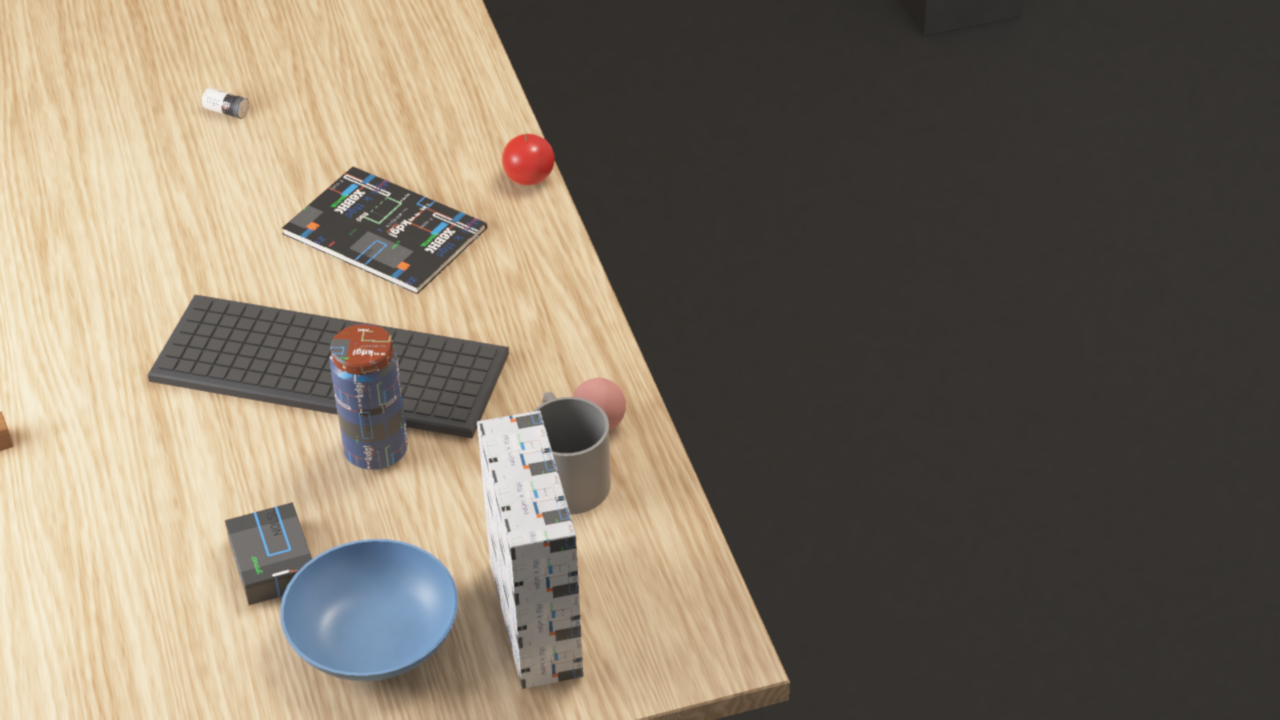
> Distance of the book near [384, 229] relative to the bowl near [369, 609]? [m]
0.55
> the bowl near [369, 609] vs the battery near [225, 103], which is further away
battery
> The spot at pixel [389, 19] and the box near [267, 550]: distance? [m]
0.92
> Straight-line distance, the battery near [225, 103] to the spot at pixel [239, 311]? [m]
0.37
> the depth at the spot at pixel [362, 61]? [m]
2.83
> How far is the spot at pixel [362, 61] located from the spot at pixel [247, 590]? [m]
0.87
> Depth reading at the box near [267, 550]? [m]
2.21
> Estimate the distance between the camera and the spot at pixel [39, 179]. [m]
2.67
